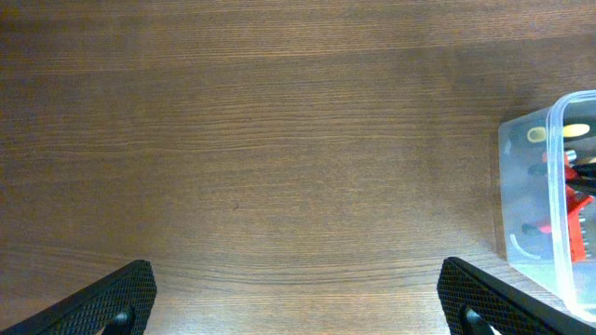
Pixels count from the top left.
<question>Test item: indicate whether the container at (535, 145) is located left or right of the gripper.</question>
<answer>Right</answer>
<question>What's the approach distance from the fingertips to the container at (535, 145)?</question>
<answer>7.4 inches</answer>
